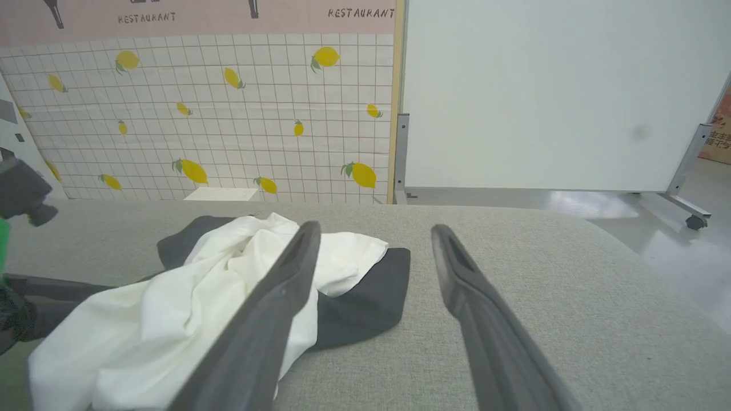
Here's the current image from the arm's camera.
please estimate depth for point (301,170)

0.896 m

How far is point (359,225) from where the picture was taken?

0.381 m

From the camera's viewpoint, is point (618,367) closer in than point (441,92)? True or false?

True

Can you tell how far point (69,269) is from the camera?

0.294 m

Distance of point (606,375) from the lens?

0.212 m

